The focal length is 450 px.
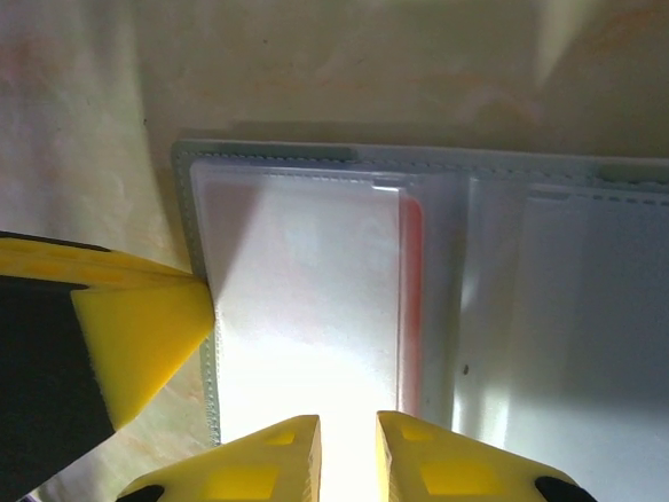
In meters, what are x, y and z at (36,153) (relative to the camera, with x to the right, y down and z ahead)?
(-0.115, -0.038, 0.173)

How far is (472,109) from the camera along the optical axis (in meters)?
0.078

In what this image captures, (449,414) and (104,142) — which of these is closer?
(449,414)

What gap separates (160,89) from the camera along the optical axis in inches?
4.78

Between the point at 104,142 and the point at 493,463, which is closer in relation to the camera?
the point at 493,463

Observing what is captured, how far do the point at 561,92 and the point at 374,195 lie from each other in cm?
3.5

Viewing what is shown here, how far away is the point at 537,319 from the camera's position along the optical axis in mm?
76

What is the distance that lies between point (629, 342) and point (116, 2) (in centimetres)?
14.3

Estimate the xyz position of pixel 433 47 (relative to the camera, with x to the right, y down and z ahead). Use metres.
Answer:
(0.017, -0.036, 0.078)

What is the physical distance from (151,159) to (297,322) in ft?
0.226

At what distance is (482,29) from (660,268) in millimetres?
47

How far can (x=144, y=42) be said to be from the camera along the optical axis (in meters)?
0.119

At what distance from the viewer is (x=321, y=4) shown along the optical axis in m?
0.088

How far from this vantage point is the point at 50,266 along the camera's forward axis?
10.8cm

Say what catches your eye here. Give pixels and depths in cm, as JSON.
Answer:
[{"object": "credit card", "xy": [411, 282], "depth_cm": 8.5}, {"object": "card holder", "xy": [314, 293], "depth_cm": 9.9}]

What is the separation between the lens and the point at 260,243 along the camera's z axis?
0.103 meters

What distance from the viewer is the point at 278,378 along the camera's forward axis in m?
0.116

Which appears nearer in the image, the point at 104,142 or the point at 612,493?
the point at 612,493
